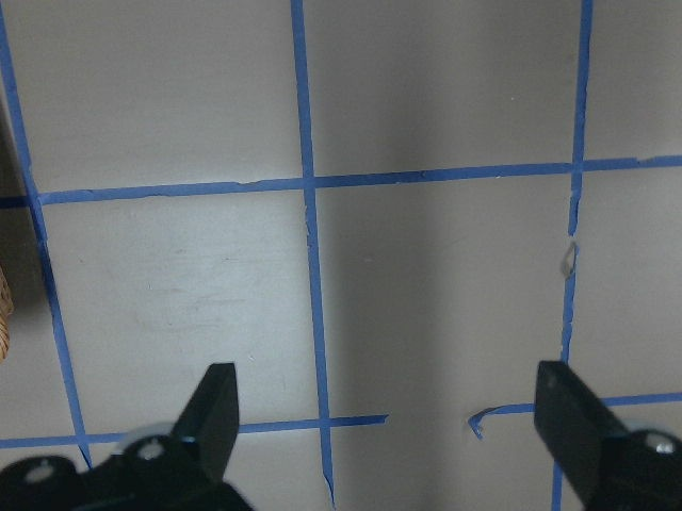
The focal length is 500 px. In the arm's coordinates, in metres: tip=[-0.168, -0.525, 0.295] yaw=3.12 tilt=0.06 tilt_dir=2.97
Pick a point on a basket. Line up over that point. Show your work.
Basket: at (5, 297)
Going straight down, the gripper lands at: (350, 227)
Offset right in the picture ≈ -0.299 m
Offset up in the picture ≈ -0.050 m
Picture right, in the arm's axes = (cos(yaw), sin(yaw)) = (cos(3.12), sin(3.12)) = (-1.000, 0.022)
Picture up, in the arm's axes = (-sin(yaw), cos(yaw)) = (-0.022, -1.000)
Move = offset right × picture right + offset up × picture up = -0.299 × (-1.000, 0.022) + (-0.050) × (-0.022, -1.000) = (0.300, 0.043) m
Target = tip + move = (-0.168, -0.525) + (0.300, 0.043) = (0.132, -0.482) m
Distance to move = √(0.300² + 0.043²) = 0.303 m
Lined up before moving (within 0.02 m)? 0.303 ≥ 0.02, so no
